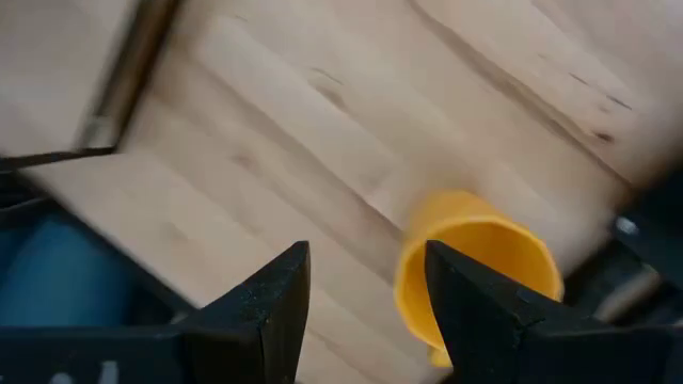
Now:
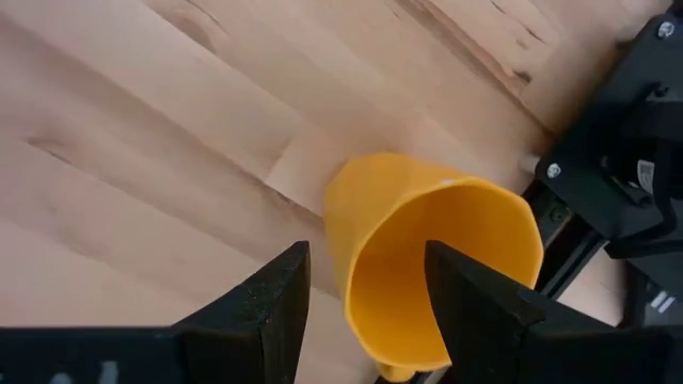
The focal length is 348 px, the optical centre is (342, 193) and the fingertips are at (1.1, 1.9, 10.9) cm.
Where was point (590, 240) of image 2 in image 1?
[678, 302]
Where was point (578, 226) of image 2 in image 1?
[665, 288]
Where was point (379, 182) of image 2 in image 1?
[434, 211]
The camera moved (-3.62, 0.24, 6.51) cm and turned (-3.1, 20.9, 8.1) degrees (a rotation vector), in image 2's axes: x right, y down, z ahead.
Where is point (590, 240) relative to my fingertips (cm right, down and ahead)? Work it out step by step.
In image 1: (678, 302)
Lens distortion: small
With the camera's turn undone = (678, 302) rotated by (3.1, -20.9, -8.1) degrees = (496, 231)
Parallax in x = 496 - 590 = -94 px
Pixels from centre = 496 - 342 = 154 px
Depth = (focal length * move right - pixels from centre * move ahead) / parallax = (348 * (-3.62) - 154 * 6.51) / (-94) = (-1259.76 - 1002.54) / (-94) = -2262.3 / (-94) = 24.1 cm
Right of the camera: about 17.5 cm
Down from the camera: about 3.3 cm
From the fingertips = (right, down, depth) - fingertips = (17.5, 3.3, 24.1) - (1.1, 1.9, 10.9) = (16.4, 1.4, 13.2) cm
Between the fingers? no
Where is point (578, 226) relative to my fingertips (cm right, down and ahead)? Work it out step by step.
In image 1: (665, 288)
Lens distortion: small
With the camera's turn undone = (665, 288) rotated by (3.1, -20.9, -8.1) degrees = (487, 222)
Parallax in x = 487 - 578 = -91 px
Pixels from centre = 487 - 342 = 145 px
Depth = (focal length * move right - pixels from centre * move ahead) / parallax = (348 * (-3.62) - 145 * 6.51) / (-91) = (-1259.76 - 943.95) / (-91) = -2203.71 / (-91) = 24.2 cm
Right of the camera: about 16.7 cm
Down from the camera: about 2.3 cm
From the fingertips = (right, down, depth) - fingertips = (16.7, 2.3, 24.2) - (1.1, 1.9, 10.9) = (15.6, 0.4, 13.3) cm
Between the fingers? no
